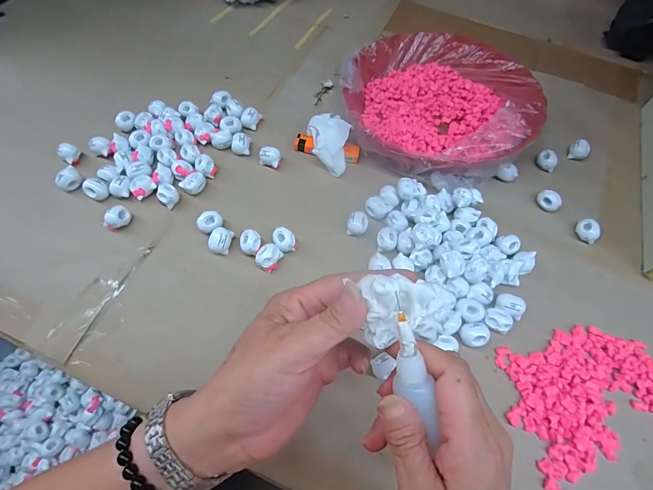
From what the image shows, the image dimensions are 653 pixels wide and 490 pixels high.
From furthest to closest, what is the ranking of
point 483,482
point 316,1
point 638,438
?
1. point 316,1
2. point 638,438
3. point 483,482

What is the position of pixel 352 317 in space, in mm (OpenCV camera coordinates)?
(15, 42, 204)

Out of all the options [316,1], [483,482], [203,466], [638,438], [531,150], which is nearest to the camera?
[483,482]

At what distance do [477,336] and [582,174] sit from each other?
29.2 centimetres

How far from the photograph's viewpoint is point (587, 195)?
1.449ft

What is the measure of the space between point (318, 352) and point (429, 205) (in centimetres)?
24.6

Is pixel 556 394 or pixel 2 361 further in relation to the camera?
pixel 2 361

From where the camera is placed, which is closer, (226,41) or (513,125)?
(513,125)

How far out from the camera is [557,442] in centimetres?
29.4

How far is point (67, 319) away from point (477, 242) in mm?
401

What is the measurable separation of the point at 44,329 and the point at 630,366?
0.540 meters

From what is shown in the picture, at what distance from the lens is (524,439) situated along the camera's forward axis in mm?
299

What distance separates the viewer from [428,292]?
0.205m

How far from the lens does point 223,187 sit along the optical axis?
41.4 centimetres

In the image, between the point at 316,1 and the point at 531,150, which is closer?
the point at 531,150

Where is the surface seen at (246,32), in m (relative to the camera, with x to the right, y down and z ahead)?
(-0.128, -0.341, 0.567)

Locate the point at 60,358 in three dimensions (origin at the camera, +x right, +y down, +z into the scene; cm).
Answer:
(-23.8, 10.2, 31.7)

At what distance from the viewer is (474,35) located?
0.593 m

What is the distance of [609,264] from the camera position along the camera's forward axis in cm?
38.8

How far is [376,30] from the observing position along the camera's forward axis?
58.1 cm

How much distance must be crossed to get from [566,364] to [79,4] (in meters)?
0.852

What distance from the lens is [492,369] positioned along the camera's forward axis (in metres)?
0.325

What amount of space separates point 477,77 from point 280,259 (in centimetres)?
38.2
